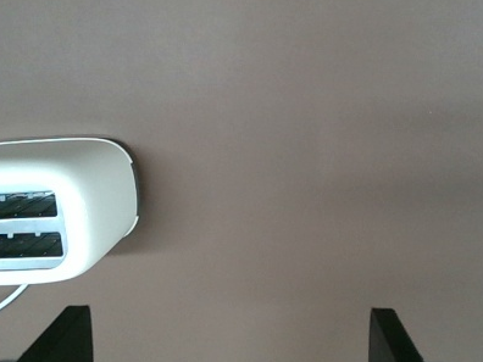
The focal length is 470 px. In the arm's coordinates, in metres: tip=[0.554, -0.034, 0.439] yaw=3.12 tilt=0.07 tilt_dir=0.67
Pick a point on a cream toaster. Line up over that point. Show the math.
Cream toaster: pixel (14, 213)
Spot straight below the gripper: (270, 161)
Gap right in the image ≈ -0.258 m
Gap up in the image ≈ -0.031 m
Image right, in the arm's axes = (cos(yaw), sin(yaw)) = (cos(3.12), sin(3.12)) = (-1.000, 0.022)
Image up, in the arm's axes = (-sin(yaw), cos(yaw)) = (-0.022, -1.000)
Move = gap right × image right + gap up × image up = -0.258 × (-1.000, 0.022) + (-0.031) × (-0.022, -1.000) = (0.259, 0.025) m
Target = tip + move = (0.554, -0.034) + (0.259, 0.025) = (0.813, -0.009) m
Length of the move = √(0.259² + 0.025²) = 0.260 m
Lined up to begin with (within 0.02 m)? 0.260 ≥ 0.02, so no
